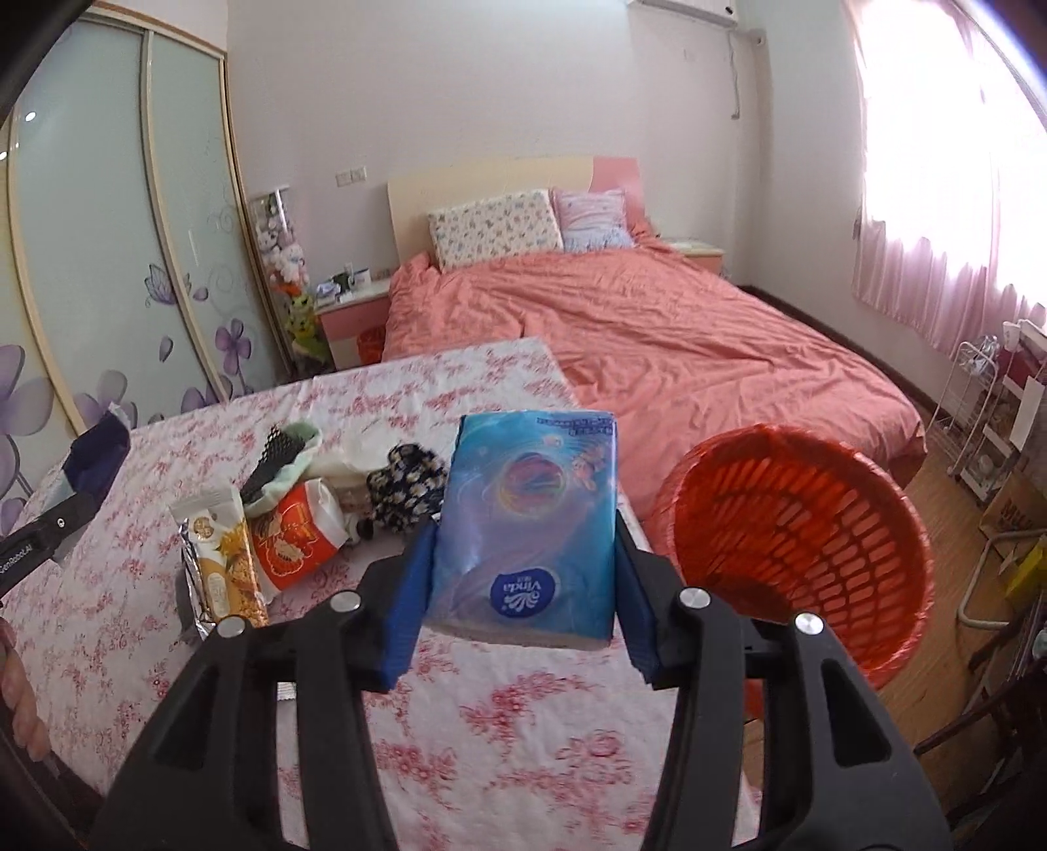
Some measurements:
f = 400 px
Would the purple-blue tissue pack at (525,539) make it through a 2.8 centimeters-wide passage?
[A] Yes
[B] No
B
